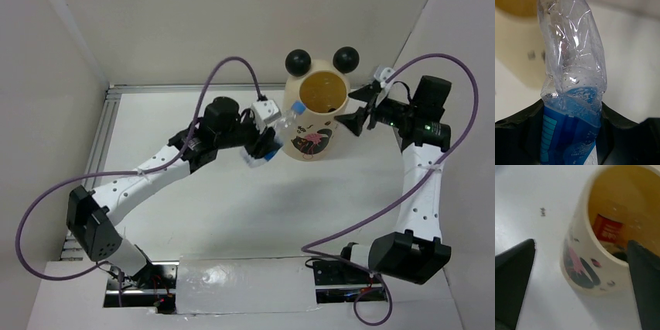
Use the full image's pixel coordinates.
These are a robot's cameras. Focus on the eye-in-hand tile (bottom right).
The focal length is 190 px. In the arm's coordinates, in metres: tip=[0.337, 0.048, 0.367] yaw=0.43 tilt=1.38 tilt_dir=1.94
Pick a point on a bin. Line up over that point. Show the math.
Bin: pixel (579, 231)
Going straight down, the gripper lands at: (546, 295)
Offset right in the picture ~ 0.028 m
Offset up in the picture ~ 0.072 m
Picture right, in the arm's axes = (cos(yaw), sin(yaw)) = (cos(0.43), sin(0.43)) = (0.909, 0.417)
Picture up, in the arm's axes = (-sin(yaw), cos(yaw)) = (-0.417, 0.909)
Move = offset right * picture right + offset up * picture up = 0.028 * (0.909, 0.417) + 0.072 * (-0.417, 0.909) = (-0.005, 0.077) m
Target = tip + move = (0.337, 0.048) + (-0.005, 0.077) = (0.332, 0.125) m
Length of the move = sqrt((-0.005)**2 + 0.077**2) = 0.077 m
Already lined up (within 0.02 m)? 0.077 >= 0.02, so no
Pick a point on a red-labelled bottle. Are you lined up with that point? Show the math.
Red-labelled bottle: pixel (608, 229)
Going straight down, the gripper lands at: (546, 295)
Offset right in the picture ~ 0.111 m
Offset up in the picture ~ 0.124 m
Picture right, in the arm's axes = (cos(yaw), sin(yaw)) = (cos(0.43), sin(0.43)) = (0.909, 0.417)
Picture up, in the arm's axes = (-sin(yaw), cos(yaw)) = (-0.417, 0.909)
Move = offset right * picture right + offset up * picture up = 0.111 * (0.909, 0.417) + 0.124 * (-0.417, 0.909) = (0.049, 0.159) m
Target = tip + move = (0.337, 0.048) + (0.049, 0.159) = (0.386, 0.207) m
Length of the move = sqrt(0.049**2 + 0.159**2) = 0.166 m
Lined up (within 0.02 m)? 0.166 >= 0.02, so no
